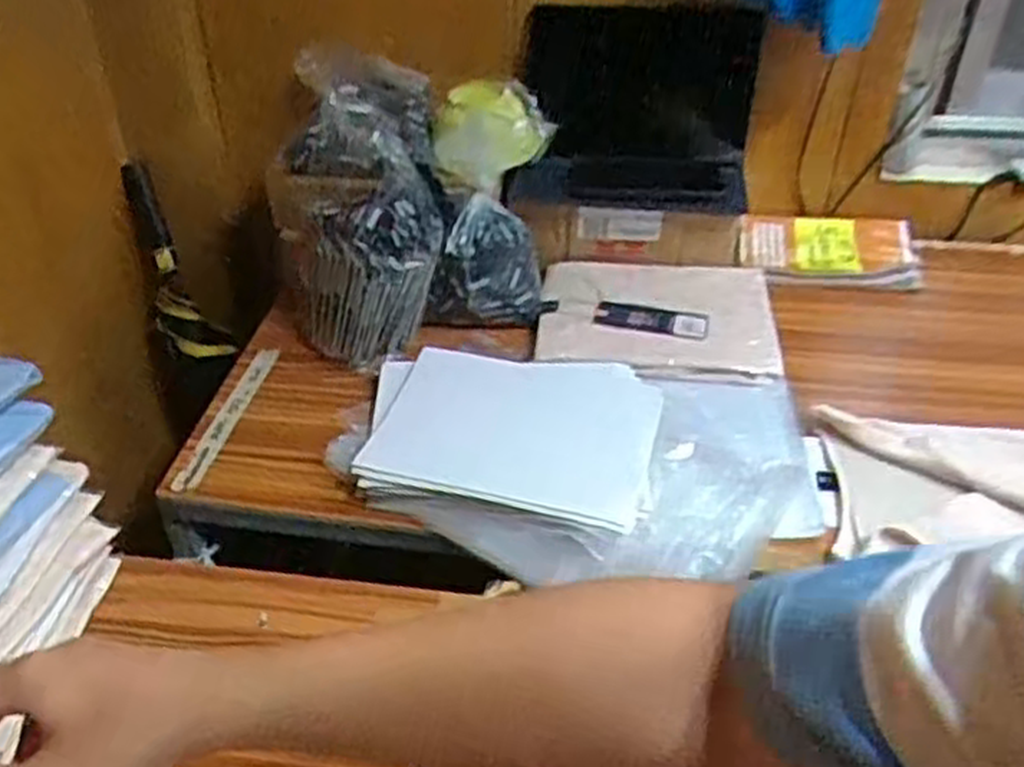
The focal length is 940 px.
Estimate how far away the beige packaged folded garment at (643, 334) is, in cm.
110.6
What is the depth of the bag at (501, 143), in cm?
112.8
